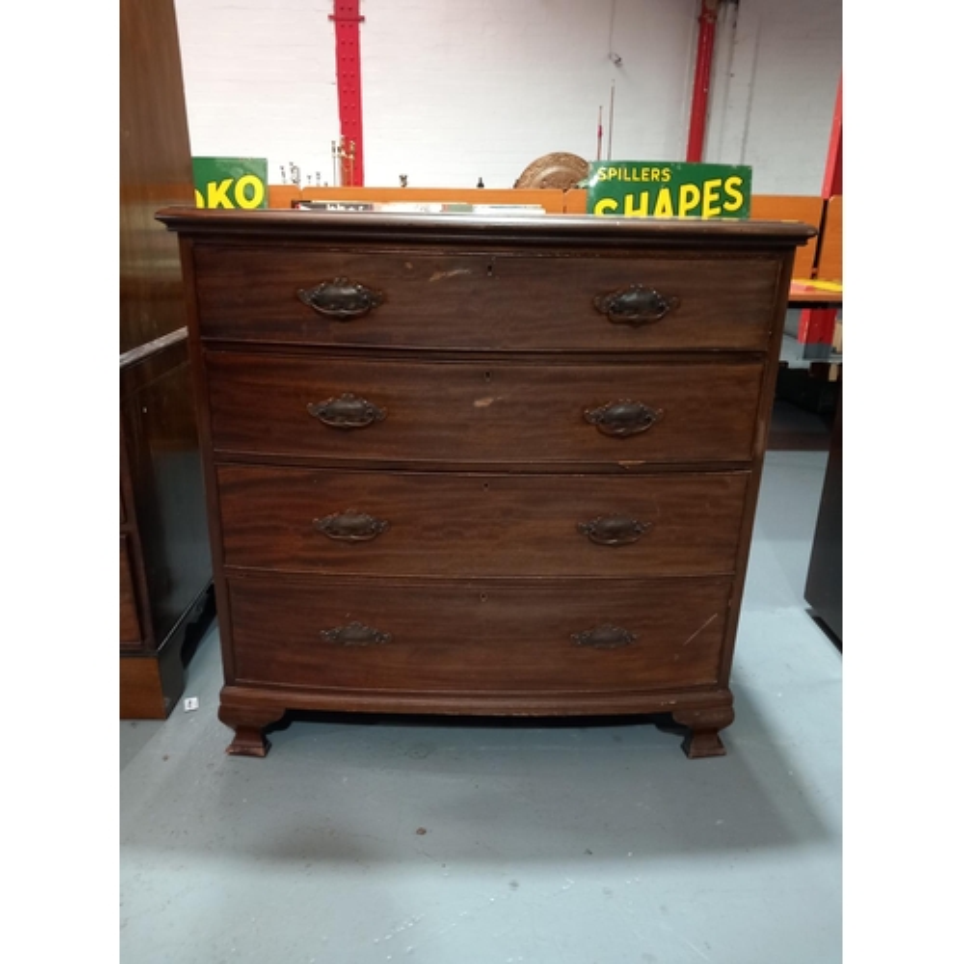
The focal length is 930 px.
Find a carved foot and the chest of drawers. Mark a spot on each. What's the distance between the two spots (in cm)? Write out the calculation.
Carved foot: at (249, 727), depth ≈ 179.2 cm
Chest of drawers: at (482, 457), depth ≈ 159.3 cm
Difference across the image ≈ 68.2 cm
Depth difference = 179.2 − 159.3 = 19.9 cm
Distance = √(difference across the image² + depth difference²) = √(68.2² + 19.9²) = 71.0 cm
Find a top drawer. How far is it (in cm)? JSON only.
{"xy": [484, 297], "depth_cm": 150.8}
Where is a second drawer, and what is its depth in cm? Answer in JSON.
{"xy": [482, 409], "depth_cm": 156.6}
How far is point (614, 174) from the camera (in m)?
1.901
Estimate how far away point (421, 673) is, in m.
1.732
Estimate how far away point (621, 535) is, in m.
1.647
